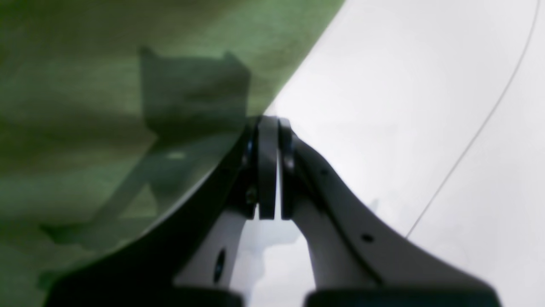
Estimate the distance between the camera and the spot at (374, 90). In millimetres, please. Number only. 113
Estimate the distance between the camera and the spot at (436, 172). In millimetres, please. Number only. 137
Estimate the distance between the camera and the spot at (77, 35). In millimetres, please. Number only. 92
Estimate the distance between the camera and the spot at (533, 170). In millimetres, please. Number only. 146
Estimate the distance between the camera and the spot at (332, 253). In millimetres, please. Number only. 65
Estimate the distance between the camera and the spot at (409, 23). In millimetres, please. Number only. 102
